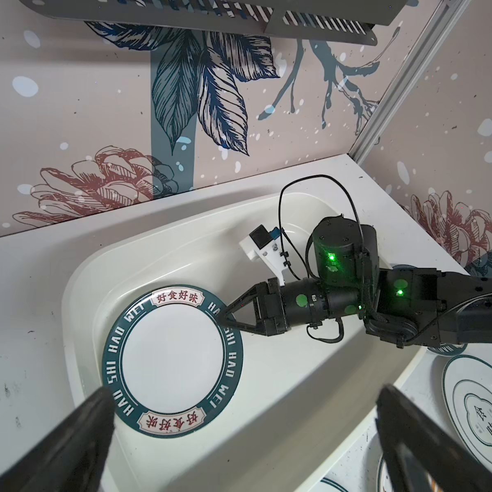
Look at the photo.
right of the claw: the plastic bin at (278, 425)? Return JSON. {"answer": true}
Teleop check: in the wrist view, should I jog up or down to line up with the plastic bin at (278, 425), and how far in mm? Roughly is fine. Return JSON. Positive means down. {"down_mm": 282}
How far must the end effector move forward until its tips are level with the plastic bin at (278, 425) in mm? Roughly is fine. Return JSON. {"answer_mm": 163}
